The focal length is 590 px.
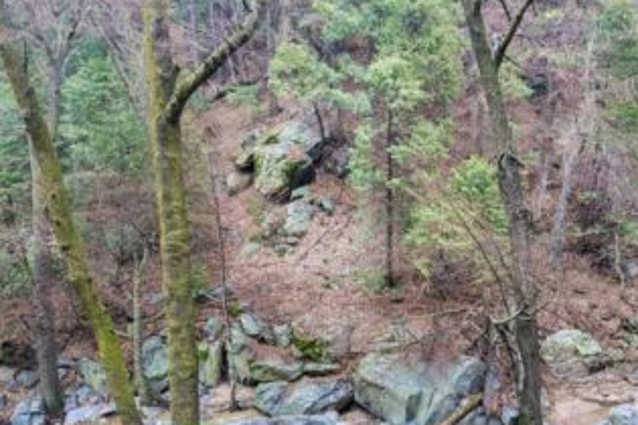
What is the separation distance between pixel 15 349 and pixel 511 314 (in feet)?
38.0

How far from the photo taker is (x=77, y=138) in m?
14.6

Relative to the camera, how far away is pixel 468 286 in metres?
11.9

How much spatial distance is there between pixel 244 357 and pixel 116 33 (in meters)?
9.58

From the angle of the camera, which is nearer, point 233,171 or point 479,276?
point 479,276

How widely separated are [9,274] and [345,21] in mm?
8551

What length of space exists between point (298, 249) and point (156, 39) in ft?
33.0

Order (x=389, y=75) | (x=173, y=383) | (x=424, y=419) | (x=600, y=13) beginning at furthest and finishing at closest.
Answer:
1. (x=600, y=13)
2. (x=389, y=75)
3. (x=424, y=419)
4. (x=173, y=383)

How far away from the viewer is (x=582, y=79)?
1417 centimetres

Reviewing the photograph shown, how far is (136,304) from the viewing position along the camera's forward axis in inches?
466

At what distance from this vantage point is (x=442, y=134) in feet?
39.3

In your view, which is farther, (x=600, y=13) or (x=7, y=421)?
(x=600, y=13)

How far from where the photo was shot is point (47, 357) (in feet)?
38.0

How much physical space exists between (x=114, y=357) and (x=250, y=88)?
12.9 m

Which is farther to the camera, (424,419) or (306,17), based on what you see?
(306,17)

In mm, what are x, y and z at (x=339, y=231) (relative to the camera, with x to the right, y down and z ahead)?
(602, 542, 15162)

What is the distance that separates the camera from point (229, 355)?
11871mm

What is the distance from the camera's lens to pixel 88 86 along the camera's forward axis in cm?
1488

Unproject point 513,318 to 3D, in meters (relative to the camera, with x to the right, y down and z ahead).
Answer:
(1.96, 1.06, 5.59)

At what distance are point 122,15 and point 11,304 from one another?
7.14 metres

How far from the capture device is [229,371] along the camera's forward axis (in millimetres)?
11604

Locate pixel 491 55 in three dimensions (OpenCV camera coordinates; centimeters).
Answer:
(176, -155, 596)

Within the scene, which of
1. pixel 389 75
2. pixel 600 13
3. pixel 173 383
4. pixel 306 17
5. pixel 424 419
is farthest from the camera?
pixel 306 17
